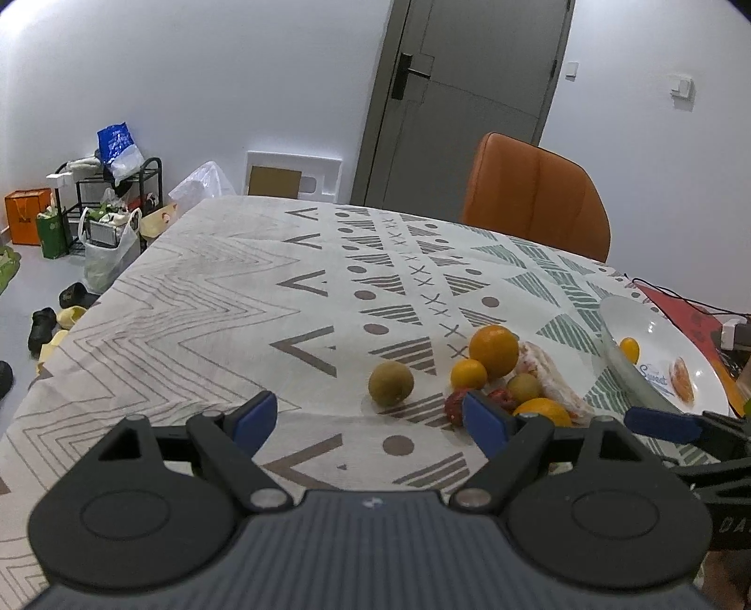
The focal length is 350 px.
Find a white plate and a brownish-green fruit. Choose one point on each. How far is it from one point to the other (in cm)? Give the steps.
White plate: at (663, 344), depth ≈ 32.7 cm
Brownish-green fruit: at (392, 382), depth ≈ 20.3 cm
Difference in the image plane ≈ 35.8 cm
Depth difference = 32.7 − 20.3 = 12.4 cm
Straight-line distance = √(difference in the image plane² + depth difference²) = √(35.8² + 12.4²) = 37.9 cm
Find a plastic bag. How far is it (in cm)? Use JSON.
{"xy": [207, 183], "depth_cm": 133.1}
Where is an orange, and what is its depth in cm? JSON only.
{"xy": [494, 346], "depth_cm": 23.3}
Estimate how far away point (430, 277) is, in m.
0.341
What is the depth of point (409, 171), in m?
1.607
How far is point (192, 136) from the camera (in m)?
1.376
